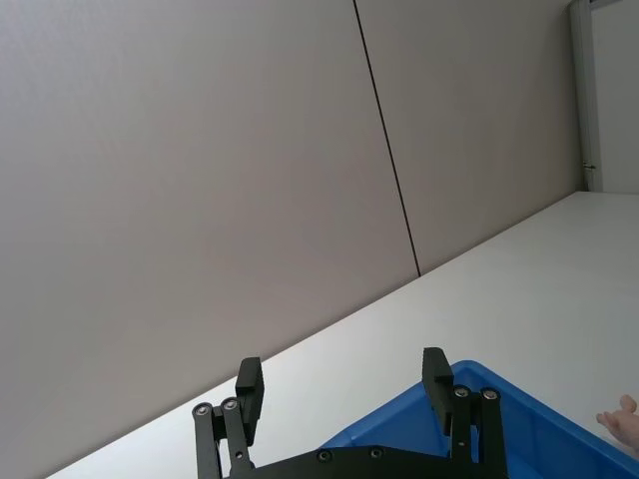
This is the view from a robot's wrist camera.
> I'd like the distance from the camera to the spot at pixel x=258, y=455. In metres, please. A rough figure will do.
Roughly 0.40 m.
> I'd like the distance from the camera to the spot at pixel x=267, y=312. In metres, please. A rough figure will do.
Roughly 0.54 m.
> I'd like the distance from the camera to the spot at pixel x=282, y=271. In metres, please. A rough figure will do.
Roughly 0.54 m.
